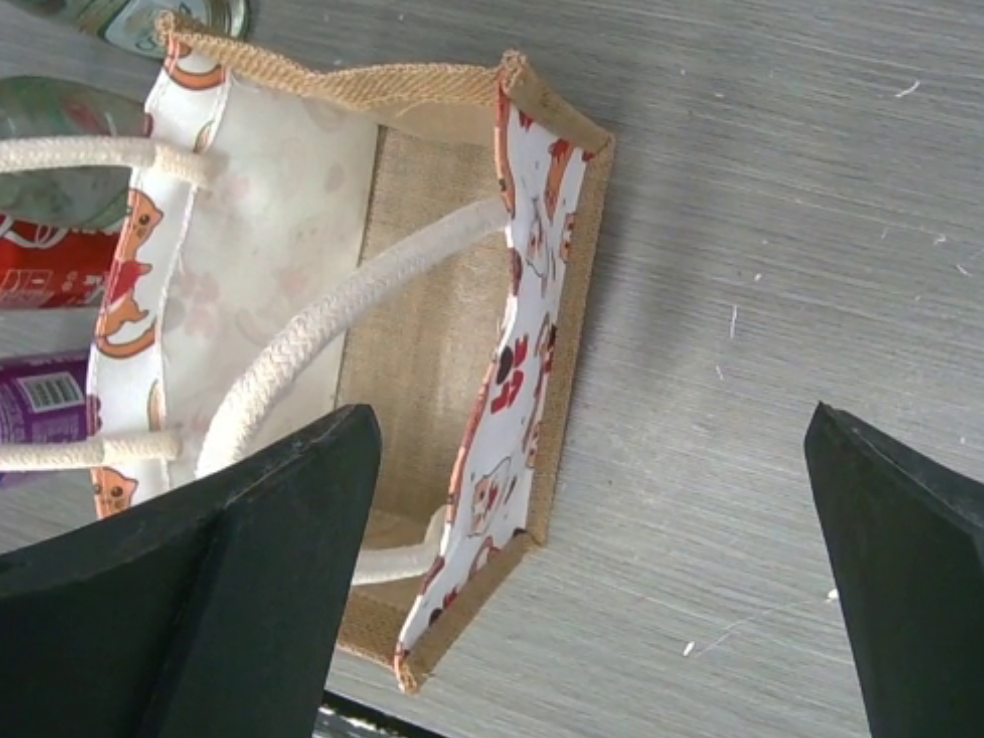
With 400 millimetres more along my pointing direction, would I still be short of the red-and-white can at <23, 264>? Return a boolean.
False
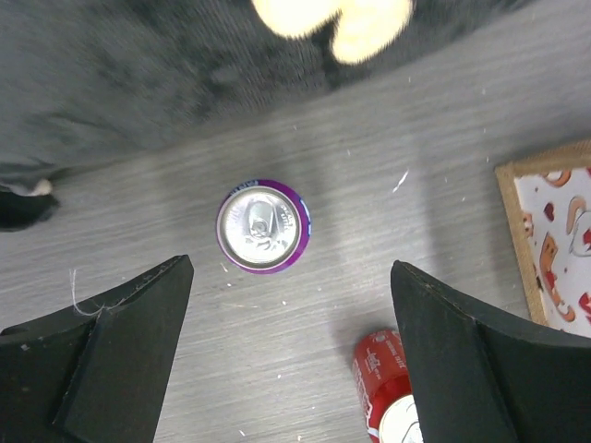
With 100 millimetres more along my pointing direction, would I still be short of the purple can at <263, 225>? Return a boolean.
False
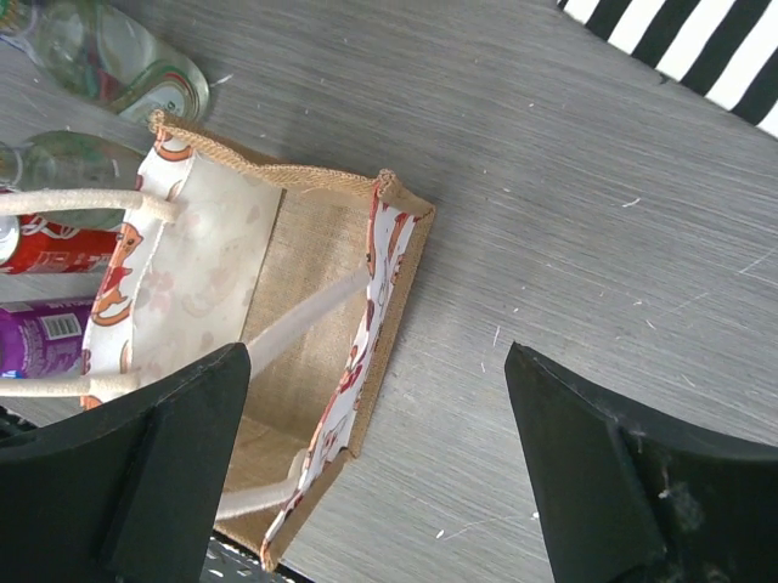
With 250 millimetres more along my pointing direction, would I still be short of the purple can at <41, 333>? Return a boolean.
False
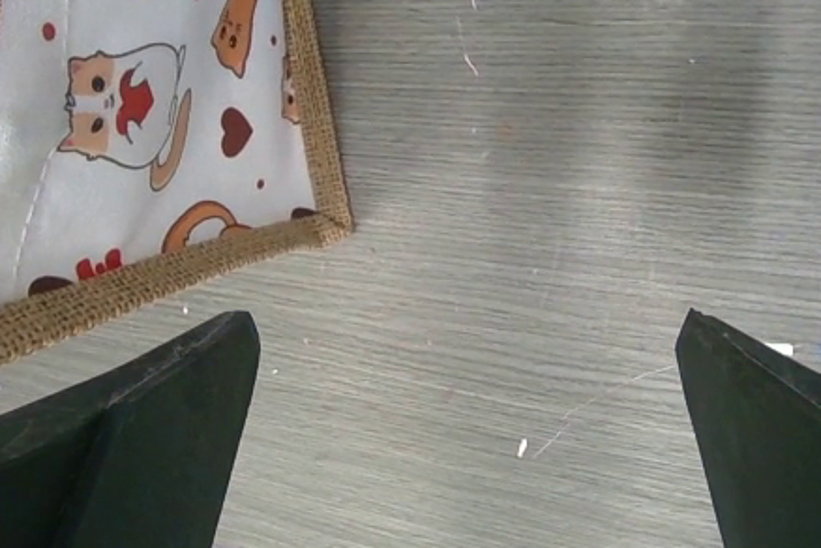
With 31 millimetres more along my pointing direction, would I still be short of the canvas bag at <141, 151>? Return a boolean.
True
